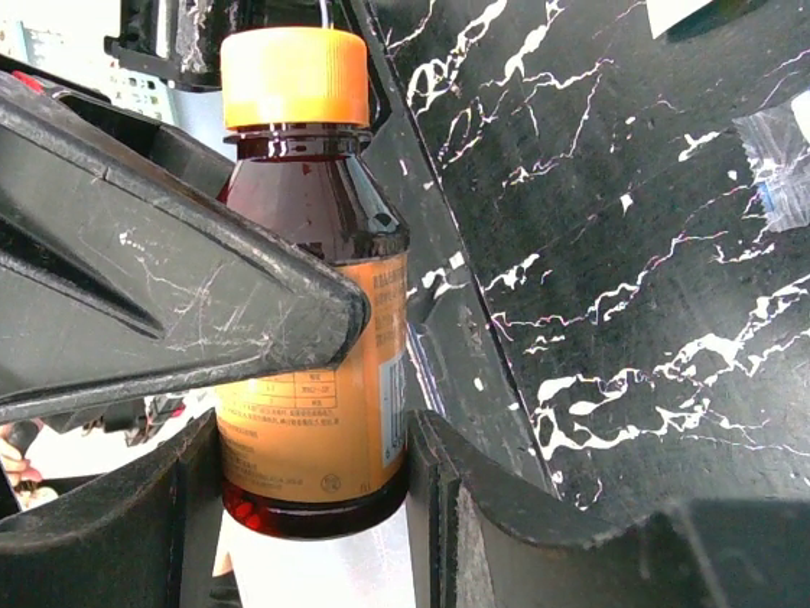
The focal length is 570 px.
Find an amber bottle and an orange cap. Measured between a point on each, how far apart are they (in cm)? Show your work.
Amber bottle: at (312, 439), depth ≈ 11.0 cm
Orange cap: at (289, 72), depth ≈ 9.8 cm
Offset in the image plane ≈ 6.6 cm
Depth offset = 11.0 − 9.8 = 1.2 cm
Straight-line distance = √(offset in the image plane² + depth offset²) = √(6.6² + 1.2²) = 6.7 cm
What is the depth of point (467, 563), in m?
0.08
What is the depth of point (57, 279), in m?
0.09
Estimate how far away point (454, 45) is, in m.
0.32
